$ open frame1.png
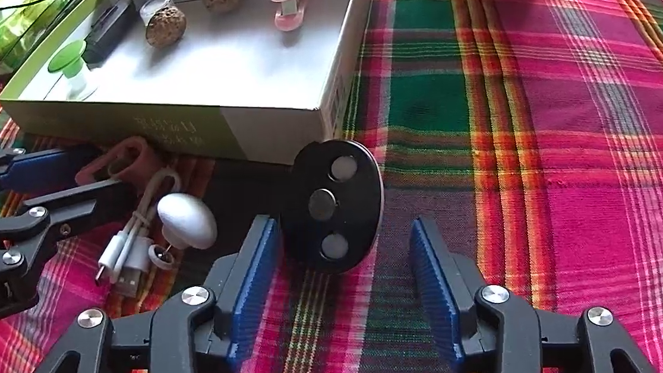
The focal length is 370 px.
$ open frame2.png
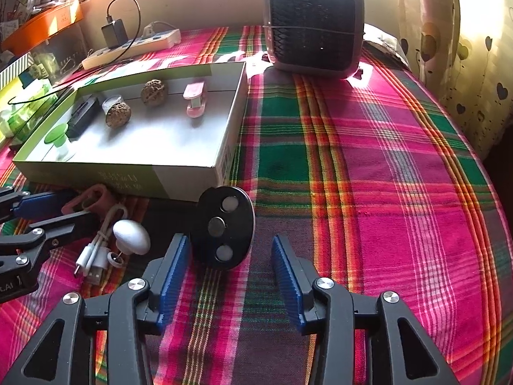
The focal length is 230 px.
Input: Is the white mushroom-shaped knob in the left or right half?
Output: Left.
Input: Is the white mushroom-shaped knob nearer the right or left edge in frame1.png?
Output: Left.
